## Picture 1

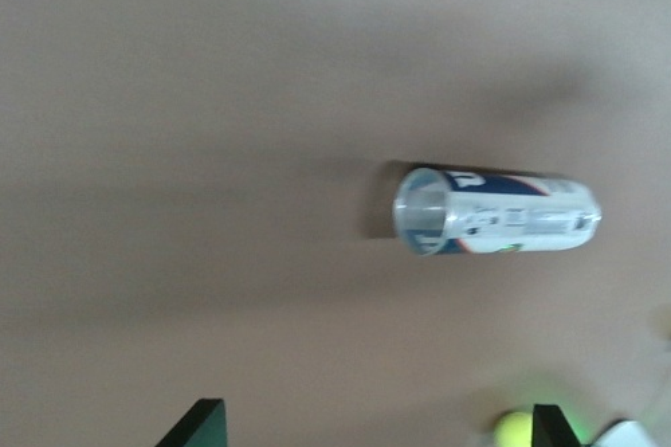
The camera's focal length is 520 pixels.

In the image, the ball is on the right.
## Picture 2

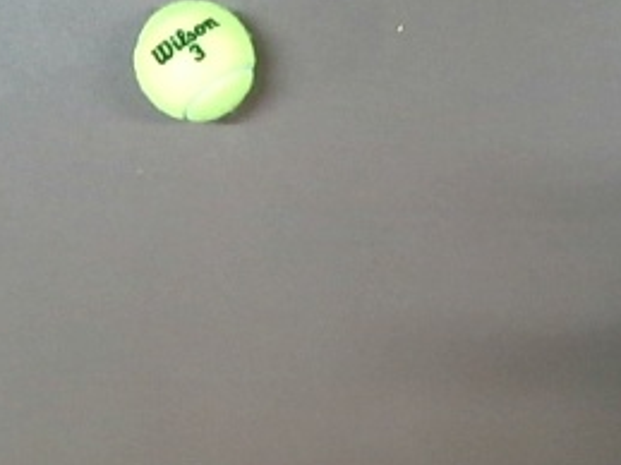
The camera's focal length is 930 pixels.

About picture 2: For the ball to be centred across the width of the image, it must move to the right.
